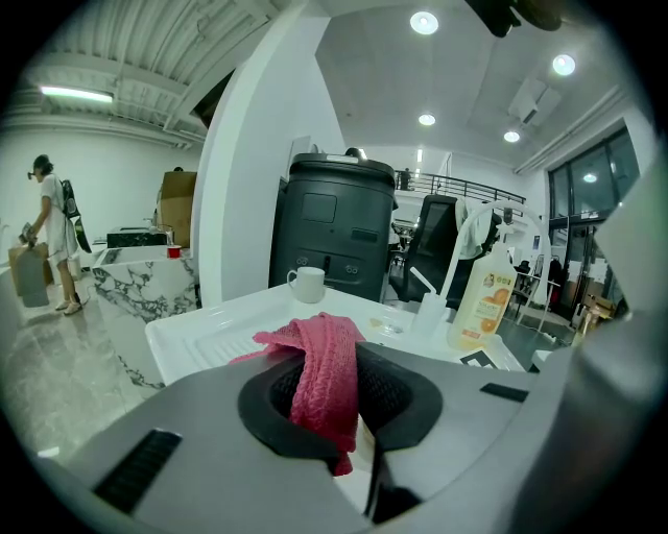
How far into the scene is the point at column 293, row 220, counting from the camera?
0.715 m.

what's the real distance the point at column 367, row 355 to the cloth located at column 326, row 360
0.024 m.

what depth is the cloth located at column 326, row 360 at
0.080 m.

Does the point at column 236, row 233 sit beyond the 0.8 m mark from the camera? Yes or no?
No.

